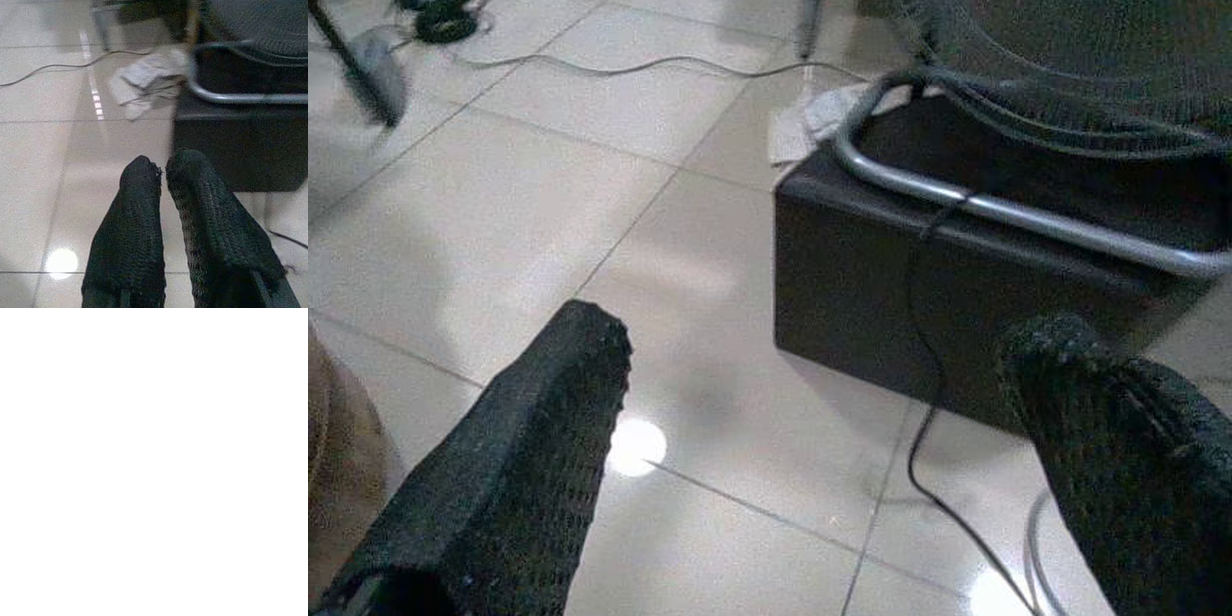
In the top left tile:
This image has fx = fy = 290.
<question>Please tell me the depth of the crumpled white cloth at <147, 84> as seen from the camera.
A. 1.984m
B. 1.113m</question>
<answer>B</answer>
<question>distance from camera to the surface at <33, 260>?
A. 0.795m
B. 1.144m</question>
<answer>A</answer>
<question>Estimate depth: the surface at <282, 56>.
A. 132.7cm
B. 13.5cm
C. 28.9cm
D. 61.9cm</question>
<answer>D</answer>
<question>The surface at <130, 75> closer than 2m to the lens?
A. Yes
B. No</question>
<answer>A</answer>
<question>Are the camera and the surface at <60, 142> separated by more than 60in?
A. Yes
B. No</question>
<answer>B</answer>
